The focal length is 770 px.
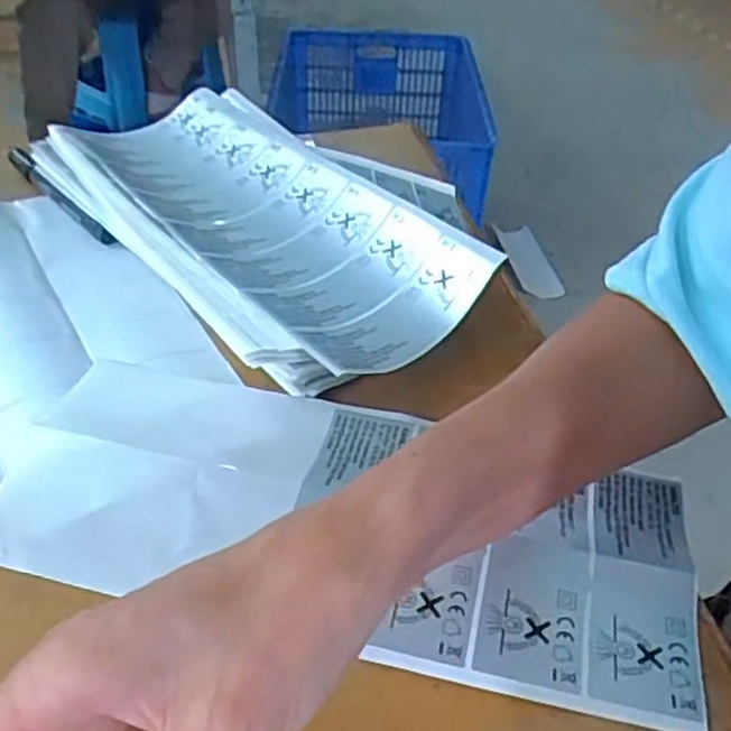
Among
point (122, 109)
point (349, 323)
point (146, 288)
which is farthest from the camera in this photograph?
point (122, 109)

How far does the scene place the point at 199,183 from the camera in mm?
524

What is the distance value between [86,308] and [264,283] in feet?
0.352

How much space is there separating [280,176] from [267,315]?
0.157 m

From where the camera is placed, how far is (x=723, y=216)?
29.6 centimetres

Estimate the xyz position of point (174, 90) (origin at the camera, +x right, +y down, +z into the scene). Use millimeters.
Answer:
(-555, -800, 2252)

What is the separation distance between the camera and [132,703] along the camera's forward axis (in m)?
0.182

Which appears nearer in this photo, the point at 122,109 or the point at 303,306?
the point at 303,306

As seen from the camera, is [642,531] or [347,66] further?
[347,66]

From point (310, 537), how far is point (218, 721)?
0.049m

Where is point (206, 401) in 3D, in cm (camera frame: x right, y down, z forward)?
(-7.9, 1.8, 38.5)

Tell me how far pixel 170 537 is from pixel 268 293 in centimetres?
14.9

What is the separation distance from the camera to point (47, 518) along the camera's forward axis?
1.083 feet

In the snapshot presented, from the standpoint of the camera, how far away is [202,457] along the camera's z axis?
346 millimetres

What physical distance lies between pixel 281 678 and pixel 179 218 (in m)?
0.347

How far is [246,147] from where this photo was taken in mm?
543

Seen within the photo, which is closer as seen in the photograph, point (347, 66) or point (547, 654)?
point (547, 654)

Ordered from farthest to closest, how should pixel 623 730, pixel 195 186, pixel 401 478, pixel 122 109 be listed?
pixel 122 109 > pixel 195 186 > pixel 623 730 > pixel 401 478

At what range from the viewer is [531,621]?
0.303m

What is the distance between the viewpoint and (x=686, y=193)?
0.326m

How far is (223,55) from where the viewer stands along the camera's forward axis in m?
2.321

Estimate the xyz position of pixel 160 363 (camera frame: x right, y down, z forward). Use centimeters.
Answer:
(-10.8, -0.1, 40.8)

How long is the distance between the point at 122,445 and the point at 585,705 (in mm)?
219
